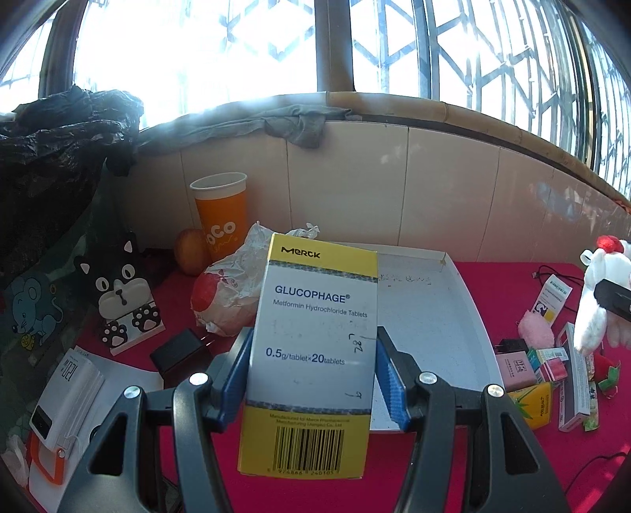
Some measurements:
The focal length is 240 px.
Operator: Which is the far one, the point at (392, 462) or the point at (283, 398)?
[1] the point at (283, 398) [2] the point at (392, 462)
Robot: 2
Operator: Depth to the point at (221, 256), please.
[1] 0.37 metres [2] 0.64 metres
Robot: 1
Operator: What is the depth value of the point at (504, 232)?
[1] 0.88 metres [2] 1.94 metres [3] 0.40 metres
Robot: 3
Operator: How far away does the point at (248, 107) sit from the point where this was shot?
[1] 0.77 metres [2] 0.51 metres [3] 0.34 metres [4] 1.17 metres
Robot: 3
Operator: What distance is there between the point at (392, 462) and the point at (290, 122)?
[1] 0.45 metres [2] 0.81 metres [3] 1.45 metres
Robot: 1
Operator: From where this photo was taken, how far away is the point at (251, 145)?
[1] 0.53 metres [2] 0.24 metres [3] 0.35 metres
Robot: 3
